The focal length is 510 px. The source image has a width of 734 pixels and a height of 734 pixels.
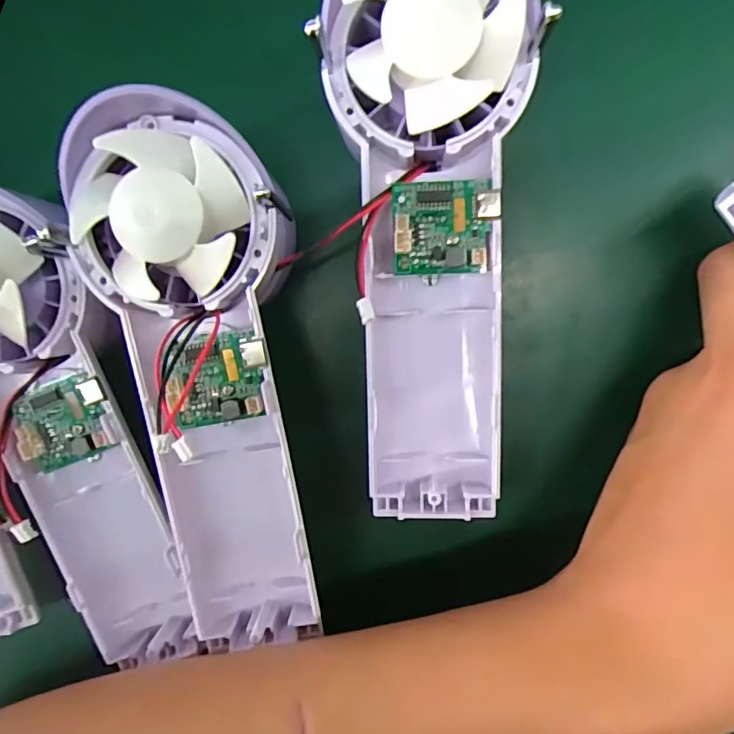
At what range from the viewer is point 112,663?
0.579 ft

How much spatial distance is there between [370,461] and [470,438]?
35 mm

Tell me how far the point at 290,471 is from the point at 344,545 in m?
0.042

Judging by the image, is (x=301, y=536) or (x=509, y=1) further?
(x=301, y=536)

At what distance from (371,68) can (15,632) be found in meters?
0.213

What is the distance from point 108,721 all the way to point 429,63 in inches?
7.93

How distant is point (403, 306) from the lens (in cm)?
16.8

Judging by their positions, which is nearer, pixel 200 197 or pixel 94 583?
pixel 200 197

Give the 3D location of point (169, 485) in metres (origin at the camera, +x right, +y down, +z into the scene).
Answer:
(-0.062, 0.037, 0.159)

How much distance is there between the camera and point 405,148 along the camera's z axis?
0.510ft

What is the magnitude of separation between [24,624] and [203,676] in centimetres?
7.2

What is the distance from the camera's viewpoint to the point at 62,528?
0.576 feet

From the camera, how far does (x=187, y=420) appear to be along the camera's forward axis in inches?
6.23

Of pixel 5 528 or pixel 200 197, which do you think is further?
pixel 5 528

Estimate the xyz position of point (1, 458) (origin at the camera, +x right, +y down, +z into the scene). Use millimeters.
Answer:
(-115, 29, 160)

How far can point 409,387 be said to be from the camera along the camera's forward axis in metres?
0.168

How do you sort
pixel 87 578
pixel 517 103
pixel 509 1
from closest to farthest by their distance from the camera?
pixel 509 1 < pixel 517 103 < pixel 87 578

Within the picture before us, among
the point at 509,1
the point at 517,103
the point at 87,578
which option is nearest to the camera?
the point at 509,1

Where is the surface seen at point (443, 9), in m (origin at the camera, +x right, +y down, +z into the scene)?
(0.020, -0.095, 0.135)

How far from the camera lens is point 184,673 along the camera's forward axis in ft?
0.491

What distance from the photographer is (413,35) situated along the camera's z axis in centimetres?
13.7

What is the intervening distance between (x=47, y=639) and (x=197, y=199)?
0.176 meters

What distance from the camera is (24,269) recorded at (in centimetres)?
16.1
